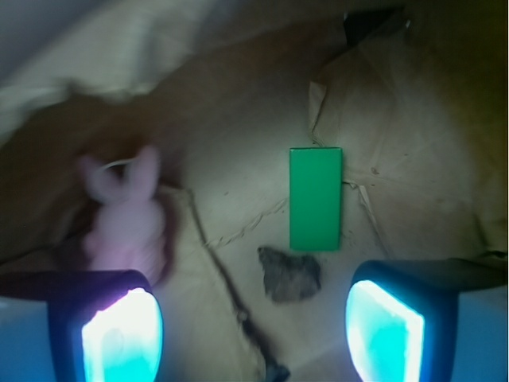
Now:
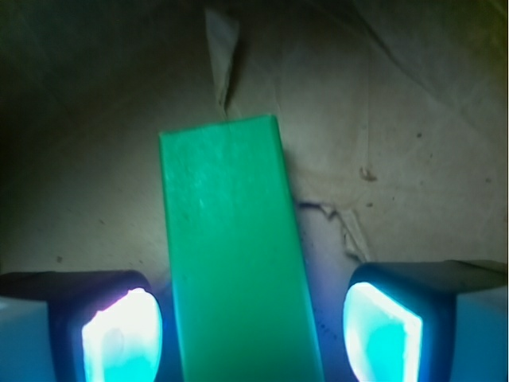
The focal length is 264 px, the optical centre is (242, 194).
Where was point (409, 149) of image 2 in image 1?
[399, 160]
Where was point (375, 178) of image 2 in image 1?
[378, 173]
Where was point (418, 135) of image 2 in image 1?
[405, 154]
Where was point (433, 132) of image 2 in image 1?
[413, 153]
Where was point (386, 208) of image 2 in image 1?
[380, 188]
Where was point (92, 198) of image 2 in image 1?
[238, 167]
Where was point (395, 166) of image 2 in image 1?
[389, 168]
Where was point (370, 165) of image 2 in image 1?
[377, 166]
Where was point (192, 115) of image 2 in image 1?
[292, 127]
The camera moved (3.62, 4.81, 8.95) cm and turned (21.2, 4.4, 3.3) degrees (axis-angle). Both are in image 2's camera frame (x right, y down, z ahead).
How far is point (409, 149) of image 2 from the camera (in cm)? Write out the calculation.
Same point in image 1: (399, 160)
Lens distortion: too large to triangulate
Depth by eye ≈ 7.6 cm
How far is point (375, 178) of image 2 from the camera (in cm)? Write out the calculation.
Same point in image 1: (378, 173)
Lens distortion: small
Without the rotation = (378, 173) rotated by (-21.2, -4.4, -3.3) degrees = (359, 264)
Disparity in y = 264 - 178 = 86 px
Pixels from centre = 264 - 194 = 70 px
Depth = (focal length · move down - pixels from centre · move ahead) / disparity = (264 · 4.81 - 70 · 8.95) / 86 = (1269.84 - 626.5) / 86 = 643.34 / 86 = 7.5 cm
